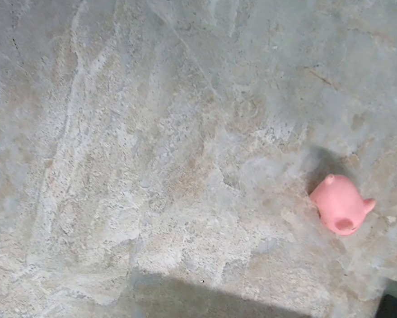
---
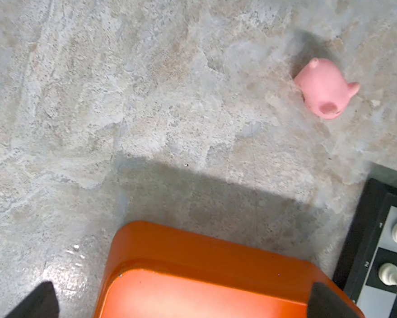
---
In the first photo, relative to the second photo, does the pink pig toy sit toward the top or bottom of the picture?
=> Bottom
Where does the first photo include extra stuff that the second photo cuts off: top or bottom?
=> Top
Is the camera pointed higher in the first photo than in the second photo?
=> Yes
